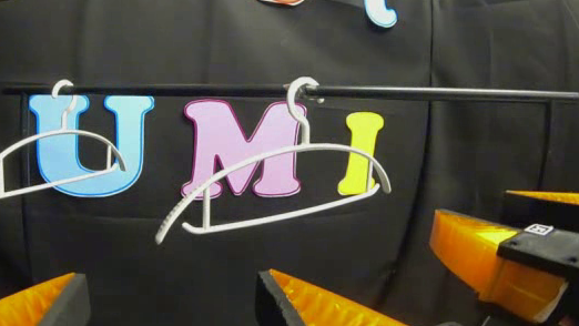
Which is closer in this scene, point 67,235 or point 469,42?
point 67,235

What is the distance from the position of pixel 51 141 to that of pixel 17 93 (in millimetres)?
288

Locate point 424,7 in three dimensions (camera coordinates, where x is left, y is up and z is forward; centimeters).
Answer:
(-62.2, 68.4, 129.4)

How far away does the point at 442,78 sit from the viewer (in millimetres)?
1290

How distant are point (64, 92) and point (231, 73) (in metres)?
0.56

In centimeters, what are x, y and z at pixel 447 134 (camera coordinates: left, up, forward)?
(-63.2, 9.7, 129.8)

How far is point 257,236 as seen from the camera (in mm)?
1064

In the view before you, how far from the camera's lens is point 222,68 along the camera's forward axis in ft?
3.15

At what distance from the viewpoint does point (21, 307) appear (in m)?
0.10

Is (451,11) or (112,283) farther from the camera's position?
(451,11)

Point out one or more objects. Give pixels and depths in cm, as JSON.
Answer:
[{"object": "black rail", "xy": [440, 94], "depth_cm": 44.0}]

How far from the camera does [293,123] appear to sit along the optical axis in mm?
1057

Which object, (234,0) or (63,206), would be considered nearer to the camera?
(63,206)

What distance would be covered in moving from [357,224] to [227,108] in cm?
65.7

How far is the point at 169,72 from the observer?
891 mm

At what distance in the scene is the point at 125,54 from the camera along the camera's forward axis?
0.82 metres

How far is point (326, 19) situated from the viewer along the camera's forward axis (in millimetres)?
1113

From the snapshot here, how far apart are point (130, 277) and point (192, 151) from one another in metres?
0.46
